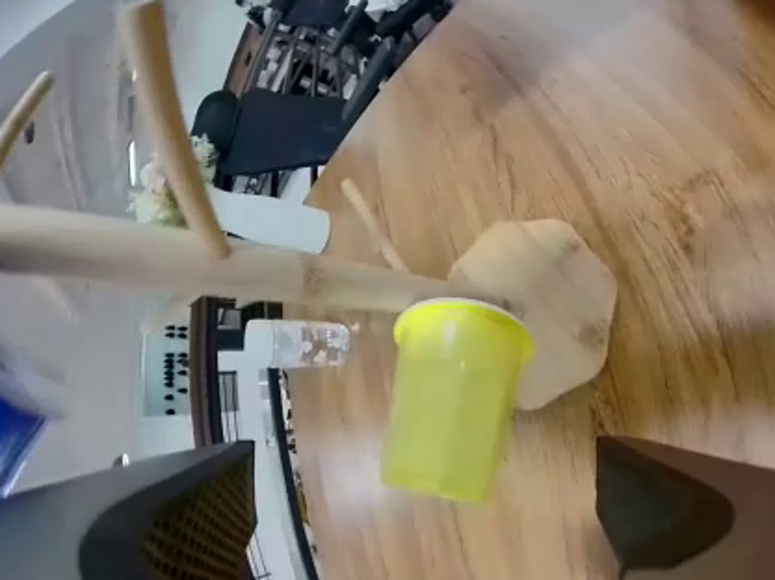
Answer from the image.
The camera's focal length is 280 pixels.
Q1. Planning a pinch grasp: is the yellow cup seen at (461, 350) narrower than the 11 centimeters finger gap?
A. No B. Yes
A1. B

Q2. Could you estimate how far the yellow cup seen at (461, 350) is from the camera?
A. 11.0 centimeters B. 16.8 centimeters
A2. A

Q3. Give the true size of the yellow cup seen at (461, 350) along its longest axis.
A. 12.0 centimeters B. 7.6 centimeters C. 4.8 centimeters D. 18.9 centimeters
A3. B

